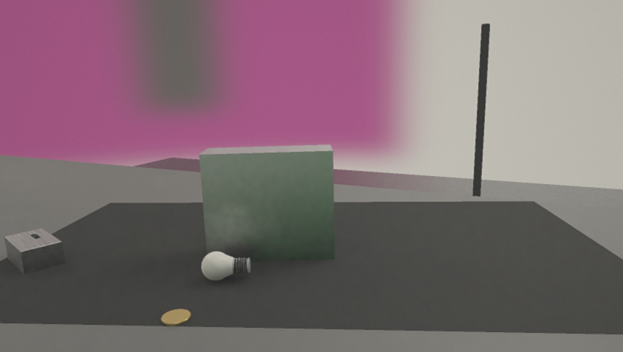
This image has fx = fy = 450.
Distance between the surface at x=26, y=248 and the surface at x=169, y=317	190 mm
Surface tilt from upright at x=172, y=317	90°
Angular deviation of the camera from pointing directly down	78°
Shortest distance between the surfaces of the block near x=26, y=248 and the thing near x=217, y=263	155 mm
